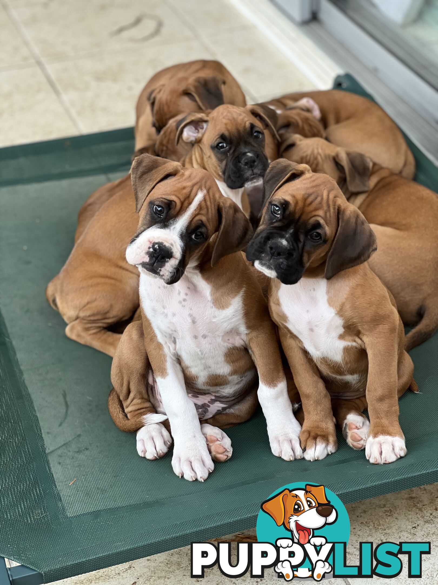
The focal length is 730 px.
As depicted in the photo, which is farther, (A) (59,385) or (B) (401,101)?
(B) (401,101)

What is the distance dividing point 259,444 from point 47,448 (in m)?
0.88

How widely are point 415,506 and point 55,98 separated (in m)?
5.08

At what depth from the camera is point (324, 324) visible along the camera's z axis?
2650mm

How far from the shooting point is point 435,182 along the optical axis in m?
4.14

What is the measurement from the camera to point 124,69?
6953mm

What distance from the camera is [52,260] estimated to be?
411cm

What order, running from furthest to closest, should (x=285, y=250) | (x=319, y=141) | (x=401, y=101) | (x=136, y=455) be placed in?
(x=401, y=101)
(x=319, y=141)
(x=136, y=455)
(x=285, y=250)

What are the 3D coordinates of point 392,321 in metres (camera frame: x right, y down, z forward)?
(0.62, 0.10, 2.60)

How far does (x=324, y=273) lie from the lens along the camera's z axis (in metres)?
2.57

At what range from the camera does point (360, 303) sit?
2.58m

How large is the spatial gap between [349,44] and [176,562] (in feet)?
15.8

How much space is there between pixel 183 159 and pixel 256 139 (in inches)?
18.0

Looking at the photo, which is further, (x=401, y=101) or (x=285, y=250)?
(x=401, y=101)

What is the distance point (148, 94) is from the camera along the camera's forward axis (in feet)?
13.7

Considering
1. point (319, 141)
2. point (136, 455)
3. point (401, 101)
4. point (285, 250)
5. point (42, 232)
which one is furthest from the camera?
point (401, 101)

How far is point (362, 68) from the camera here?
6020 millimetres

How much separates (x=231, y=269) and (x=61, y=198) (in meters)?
2.12

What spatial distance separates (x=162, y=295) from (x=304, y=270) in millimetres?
609

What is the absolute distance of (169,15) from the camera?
7.82 m

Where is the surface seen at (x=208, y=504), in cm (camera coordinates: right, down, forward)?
(-4, 75, 258)

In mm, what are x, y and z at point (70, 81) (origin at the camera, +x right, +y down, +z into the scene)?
(-1406, -1997, 6871)

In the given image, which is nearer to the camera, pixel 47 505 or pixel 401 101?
pixel 47 505
